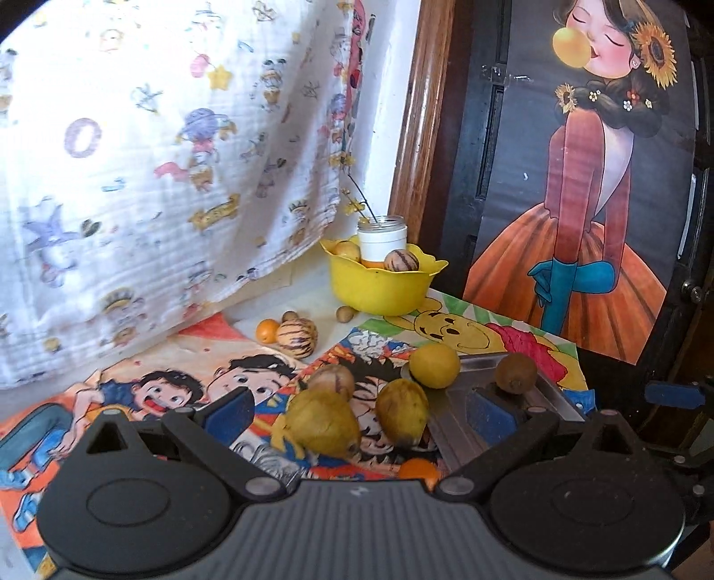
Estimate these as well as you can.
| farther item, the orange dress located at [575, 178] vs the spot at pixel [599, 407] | the spot at pixel [599, 407] |
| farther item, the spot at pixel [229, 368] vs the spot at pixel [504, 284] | the spot at pixel [504, 284] |
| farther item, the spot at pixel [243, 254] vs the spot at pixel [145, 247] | the spot at pixel [243, 254] |
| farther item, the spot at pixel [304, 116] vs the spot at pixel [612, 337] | the spot at pixel [612, 337] |
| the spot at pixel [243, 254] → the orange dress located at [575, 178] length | 31.3in |
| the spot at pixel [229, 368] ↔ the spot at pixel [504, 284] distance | 28.9in |
